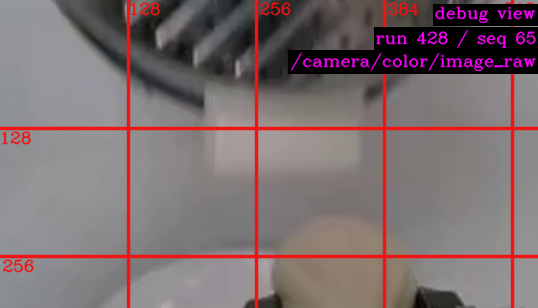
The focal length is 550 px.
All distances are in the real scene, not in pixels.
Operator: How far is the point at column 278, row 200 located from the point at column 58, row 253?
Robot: 18.8 cm
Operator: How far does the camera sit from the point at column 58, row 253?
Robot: 46.3 cm
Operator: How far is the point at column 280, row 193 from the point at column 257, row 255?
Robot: 6.1 cm
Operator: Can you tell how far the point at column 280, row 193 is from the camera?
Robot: 49.1 cm
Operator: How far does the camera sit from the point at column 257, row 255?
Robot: 46.8 cm
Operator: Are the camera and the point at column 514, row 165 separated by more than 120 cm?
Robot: No
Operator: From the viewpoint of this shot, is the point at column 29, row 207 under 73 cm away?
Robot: Yes
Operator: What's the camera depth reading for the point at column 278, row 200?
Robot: 49.0 cm
